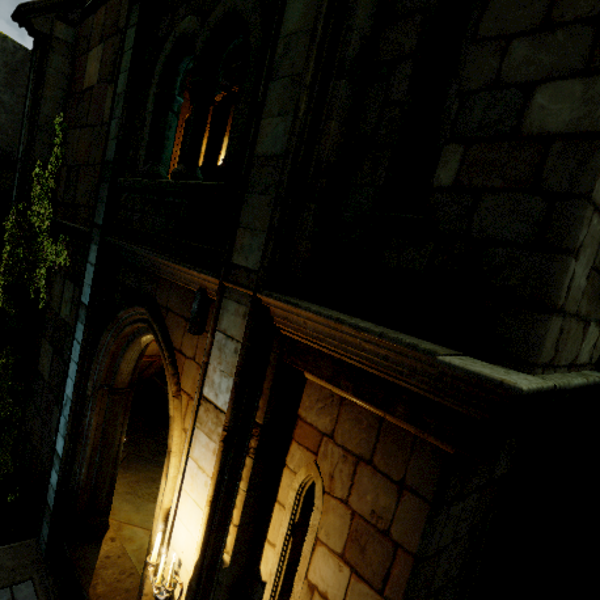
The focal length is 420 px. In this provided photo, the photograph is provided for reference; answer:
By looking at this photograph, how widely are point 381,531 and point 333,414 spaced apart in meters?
0.87

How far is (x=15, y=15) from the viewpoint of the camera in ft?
27.1

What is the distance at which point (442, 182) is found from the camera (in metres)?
2.89

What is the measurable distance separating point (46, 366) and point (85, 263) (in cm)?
329

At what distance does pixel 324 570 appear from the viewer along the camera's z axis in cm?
332

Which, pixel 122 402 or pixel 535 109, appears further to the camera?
pixel 122 402

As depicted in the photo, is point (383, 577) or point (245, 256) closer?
point (383, 577)

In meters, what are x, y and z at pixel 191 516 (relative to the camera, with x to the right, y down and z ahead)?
(-1.05, 2.07, 3.87)

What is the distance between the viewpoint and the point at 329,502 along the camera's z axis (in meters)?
3.35

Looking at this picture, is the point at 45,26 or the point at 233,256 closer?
the point at 233,256

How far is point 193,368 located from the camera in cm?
441

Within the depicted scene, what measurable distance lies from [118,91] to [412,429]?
6252 mm

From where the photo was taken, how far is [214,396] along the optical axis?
3.80 m

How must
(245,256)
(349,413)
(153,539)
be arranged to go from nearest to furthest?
1. (349,413)
2. (245,256)
3. (153,539)

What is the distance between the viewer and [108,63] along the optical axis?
725cm

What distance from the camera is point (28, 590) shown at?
6.08 m

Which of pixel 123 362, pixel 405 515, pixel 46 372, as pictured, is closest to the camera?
pixel 405 515

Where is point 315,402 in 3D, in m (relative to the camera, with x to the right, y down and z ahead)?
(0.10, 0.87, 3.54)

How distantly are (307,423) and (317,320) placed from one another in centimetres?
104

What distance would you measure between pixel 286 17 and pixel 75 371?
226 inches

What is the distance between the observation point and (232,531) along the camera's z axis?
3.73 metres

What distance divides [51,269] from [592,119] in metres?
9.36

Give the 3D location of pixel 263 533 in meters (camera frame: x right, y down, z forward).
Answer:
(-0.35, 2.14, 3.80)
